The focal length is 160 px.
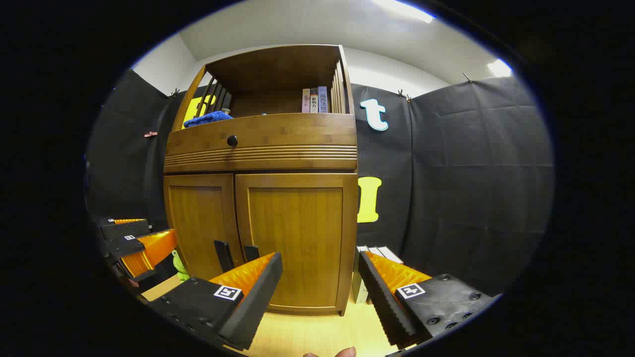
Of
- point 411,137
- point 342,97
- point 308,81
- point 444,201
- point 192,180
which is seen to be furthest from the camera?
point 411,137

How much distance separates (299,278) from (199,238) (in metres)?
0.30

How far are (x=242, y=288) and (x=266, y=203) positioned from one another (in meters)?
0.27

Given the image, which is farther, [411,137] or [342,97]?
[411,137]

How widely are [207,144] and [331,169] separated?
0.32 meters

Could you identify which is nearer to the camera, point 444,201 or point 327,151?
point 327,151

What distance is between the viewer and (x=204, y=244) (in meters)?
0.33

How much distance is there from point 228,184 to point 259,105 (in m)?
0.60

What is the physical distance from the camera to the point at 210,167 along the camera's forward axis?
0.32 meters

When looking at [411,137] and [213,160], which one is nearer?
[213,160]

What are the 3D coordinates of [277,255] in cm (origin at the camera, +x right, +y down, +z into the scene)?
(-4.1, 8.3, 14.1)

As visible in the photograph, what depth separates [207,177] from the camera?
325 mm

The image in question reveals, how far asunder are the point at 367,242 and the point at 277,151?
963mm

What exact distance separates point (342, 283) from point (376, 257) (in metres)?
0.32

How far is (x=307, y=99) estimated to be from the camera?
58.1 cm

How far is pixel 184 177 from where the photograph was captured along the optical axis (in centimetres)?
32.0

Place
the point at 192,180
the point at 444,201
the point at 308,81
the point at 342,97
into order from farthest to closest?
the point at 444,201 → the point at 308,81 → the point at 342,97 → the point at 192,180

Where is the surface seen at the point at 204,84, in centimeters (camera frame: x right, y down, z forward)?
(-84.4, -82.7, 72.3)

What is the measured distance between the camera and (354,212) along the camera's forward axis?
340mm

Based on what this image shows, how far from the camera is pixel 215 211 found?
328 millimetres

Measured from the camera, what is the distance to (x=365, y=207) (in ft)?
3.20

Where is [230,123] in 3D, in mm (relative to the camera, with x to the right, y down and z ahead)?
(-219, -167, 330)

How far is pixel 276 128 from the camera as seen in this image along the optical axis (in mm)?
336
